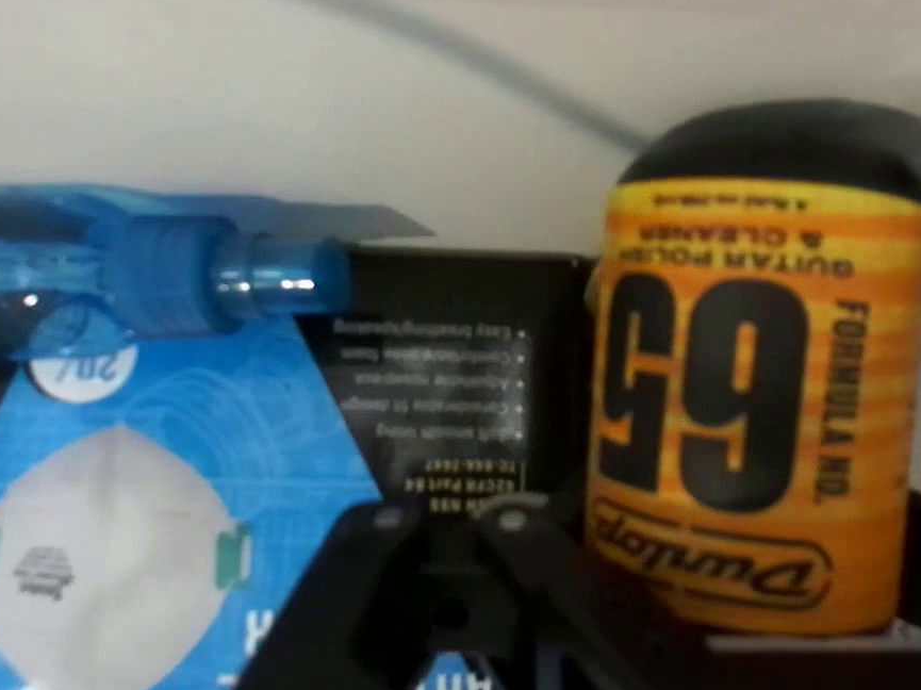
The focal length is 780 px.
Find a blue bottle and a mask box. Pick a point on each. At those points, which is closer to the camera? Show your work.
Blue bottle: at (33, 269), depth ≈ 13.6 cm
Mask box: at (165, 461), depth ≈ 17.4 cm
Compare the depths: 13.6 < 17.4
Closer to the camera: blue bottle
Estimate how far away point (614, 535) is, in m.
0.117
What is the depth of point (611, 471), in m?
0.113
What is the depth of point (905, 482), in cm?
11.4
